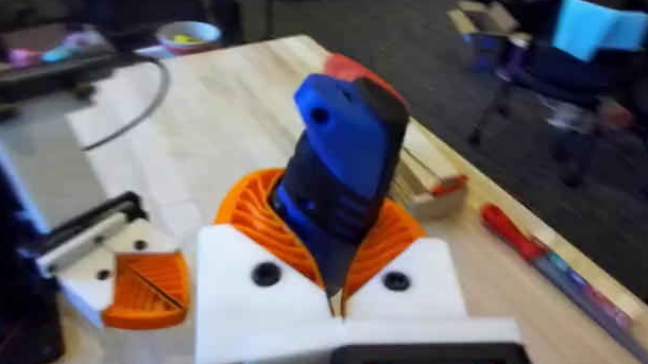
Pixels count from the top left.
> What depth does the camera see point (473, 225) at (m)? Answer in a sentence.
It's roughly 0.64 metres from the lens.
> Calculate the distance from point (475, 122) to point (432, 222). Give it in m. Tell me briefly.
Roughly 2.10 metres.
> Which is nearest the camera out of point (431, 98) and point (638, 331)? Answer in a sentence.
Point (638, 331) is closer.
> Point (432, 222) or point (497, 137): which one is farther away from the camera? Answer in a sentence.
Point (497, 137) is the more distant one.
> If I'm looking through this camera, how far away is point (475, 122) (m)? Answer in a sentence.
It's roughly 2.52 metres from the lens.
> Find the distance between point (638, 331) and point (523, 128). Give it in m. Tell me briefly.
Estimated: 2.20 metres.
